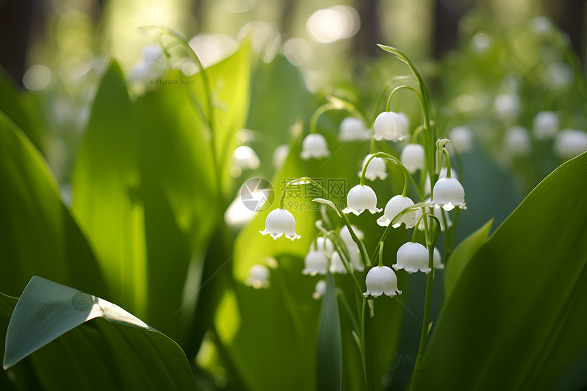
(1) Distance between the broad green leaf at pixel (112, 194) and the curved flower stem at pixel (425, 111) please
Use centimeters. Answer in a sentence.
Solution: The actual distance between the broad green leaf at pixel (112, 194) and the curved flower stem at pixel (425, 111) is close to 10.1 centimeters.
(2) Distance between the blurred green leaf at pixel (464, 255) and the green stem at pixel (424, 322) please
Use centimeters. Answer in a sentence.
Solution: The actual distance between the blurred green leaf at pixel (464, 255) and the green stem at pixel (424, 322) is close to 2.2 centimeters.
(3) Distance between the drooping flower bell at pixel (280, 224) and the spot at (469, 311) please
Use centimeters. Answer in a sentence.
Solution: The actual distance between the drooping flower bell at pixel (280, 224) and the spot at (469, 311) is close to 4.7 centimeters.
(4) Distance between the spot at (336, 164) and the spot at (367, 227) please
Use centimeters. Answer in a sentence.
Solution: The actual distance between the spot at (336, 164) and the spot at (367, 227) is close to 2.6 centimeters.
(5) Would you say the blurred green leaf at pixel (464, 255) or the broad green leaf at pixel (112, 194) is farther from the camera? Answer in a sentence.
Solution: Of the blurred green leaf at pixel (464, 255) and the broad green leaf at pixel (112, 194), the one with the larger depth is the broad green leaf.
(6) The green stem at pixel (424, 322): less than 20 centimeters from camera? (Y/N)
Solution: Y.
